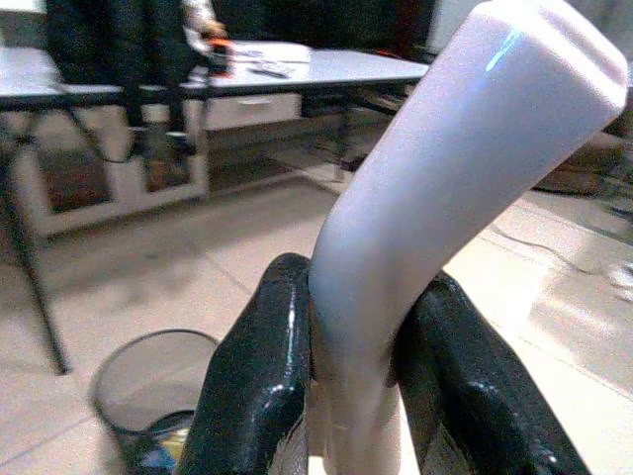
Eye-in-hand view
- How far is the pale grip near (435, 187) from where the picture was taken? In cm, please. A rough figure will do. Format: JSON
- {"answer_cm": 6}
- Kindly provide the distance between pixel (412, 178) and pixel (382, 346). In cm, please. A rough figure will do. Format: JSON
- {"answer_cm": 3}
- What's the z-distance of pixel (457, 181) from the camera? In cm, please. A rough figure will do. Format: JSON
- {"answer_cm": 6}
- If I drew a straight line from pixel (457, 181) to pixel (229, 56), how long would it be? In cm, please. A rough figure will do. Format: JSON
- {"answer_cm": 100}
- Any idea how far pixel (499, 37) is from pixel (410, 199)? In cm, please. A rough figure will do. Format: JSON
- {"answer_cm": 3}
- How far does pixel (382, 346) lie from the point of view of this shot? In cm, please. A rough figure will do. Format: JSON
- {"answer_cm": 7}
